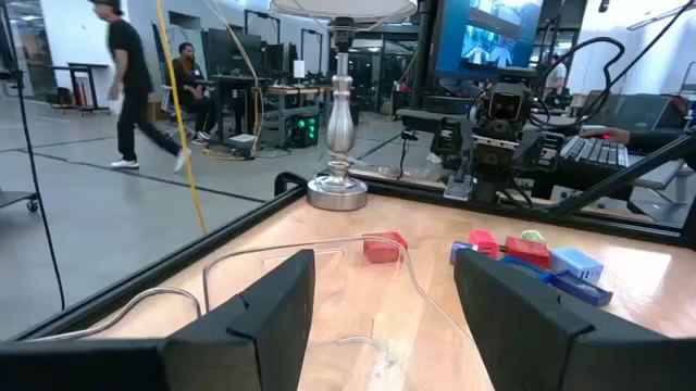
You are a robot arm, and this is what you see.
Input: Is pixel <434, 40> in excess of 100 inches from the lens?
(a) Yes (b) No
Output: (b) No
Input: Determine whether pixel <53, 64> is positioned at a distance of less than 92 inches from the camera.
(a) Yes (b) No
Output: (b) No
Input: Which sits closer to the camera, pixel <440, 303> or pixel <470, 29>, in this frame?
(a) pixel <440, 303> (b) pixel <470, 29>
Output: (a) pixel <440, 303>
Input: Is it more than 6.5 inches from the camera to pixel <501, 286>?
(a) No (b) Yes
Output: (a) No
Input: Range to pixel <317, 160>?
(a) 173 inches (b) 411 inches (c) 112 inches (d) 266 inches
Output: (a) 173 inches
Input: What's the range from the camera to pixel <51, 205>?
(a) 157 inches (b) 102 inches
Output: (b) 102 inches
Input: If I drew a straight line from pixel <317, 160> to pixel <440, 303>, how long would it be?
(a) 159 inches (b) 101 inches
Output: (a) 159 inches
